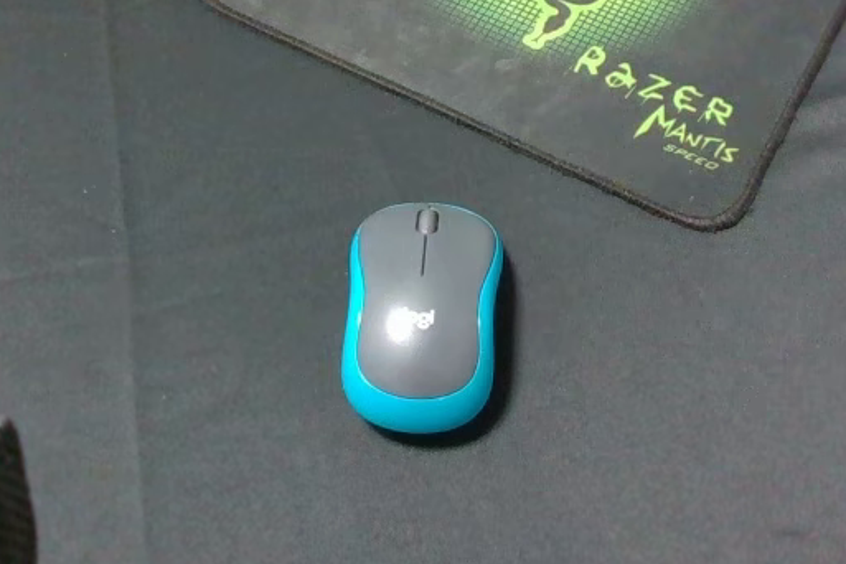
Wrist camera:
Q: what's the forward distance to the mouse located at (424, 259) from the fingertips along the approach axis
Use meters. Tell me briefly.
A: About 0.219 m, forward only.
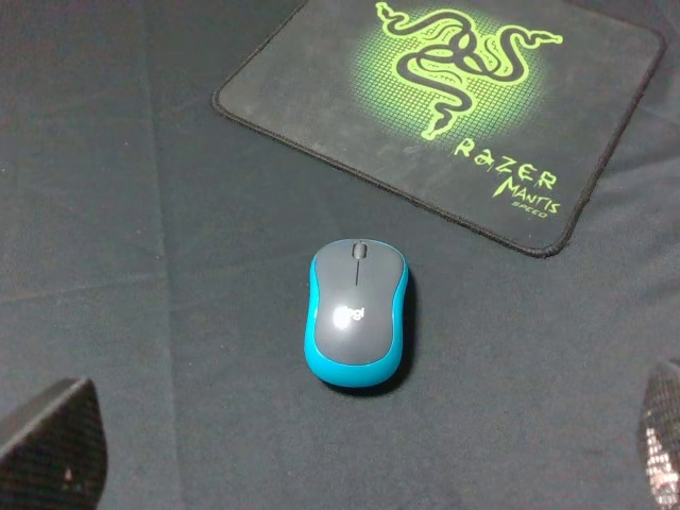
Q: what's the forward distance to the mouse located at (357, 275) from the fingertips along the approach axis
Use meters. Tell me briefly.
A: About 0.219 m, forward only.
